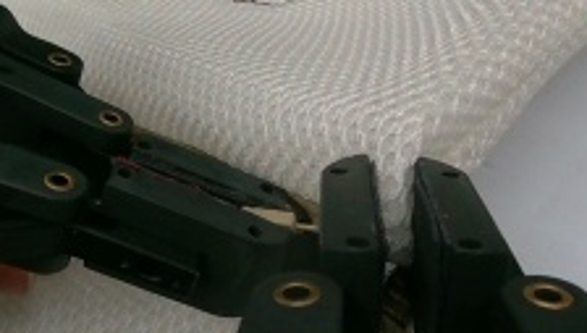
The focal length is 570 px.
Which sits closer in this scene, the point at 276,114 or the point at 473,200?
the point at 473,200

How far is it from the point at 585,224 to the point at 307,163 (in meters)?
0.089

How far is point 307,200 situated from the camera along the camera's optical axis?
11.8cm

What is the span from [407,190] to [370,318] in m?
0.034

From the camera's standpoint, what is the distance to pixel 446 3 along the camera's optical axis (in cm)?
17.0

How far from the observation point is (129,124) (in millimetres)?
105

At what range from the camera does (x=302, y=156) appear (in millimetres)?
120

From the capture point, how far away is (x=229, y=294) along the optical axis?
0.316 feet

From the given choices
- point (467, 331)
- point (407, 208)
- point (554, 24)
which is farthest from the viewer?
point (554, 24)

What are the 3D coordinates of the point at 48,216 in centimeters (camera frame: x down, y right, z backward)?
(0.9, -4.3, -10.5)

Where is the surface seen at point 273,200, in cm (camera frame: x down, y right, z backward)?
(0.7, -0.3, -10.8)

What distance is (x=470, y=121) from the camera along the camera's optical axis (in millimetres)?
119

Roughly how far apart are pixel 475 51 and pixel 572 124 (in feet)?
0.223

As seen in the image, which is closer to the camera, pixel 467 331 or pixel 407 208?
pixel 467 331

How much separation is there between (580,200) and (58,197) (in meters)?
0.137

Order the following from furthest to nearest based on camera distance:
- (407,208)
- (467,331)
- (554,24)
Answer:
(554,24) → (407,208) → (467,331)

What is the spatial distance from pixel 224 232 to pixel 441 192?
3.5 cm

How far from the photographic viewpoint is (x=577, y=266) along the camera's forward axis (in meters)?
0.148

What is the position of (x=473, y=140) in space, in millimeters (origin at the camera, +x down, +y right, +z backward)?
(-6, 40, -123)

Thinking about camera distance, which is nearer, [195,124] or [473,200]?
[473,200]

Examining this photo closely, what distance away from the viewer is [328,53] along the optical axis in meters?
0.160

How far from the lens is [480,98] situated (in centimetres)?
12.0

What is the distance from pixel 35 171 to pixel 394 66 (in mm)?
81
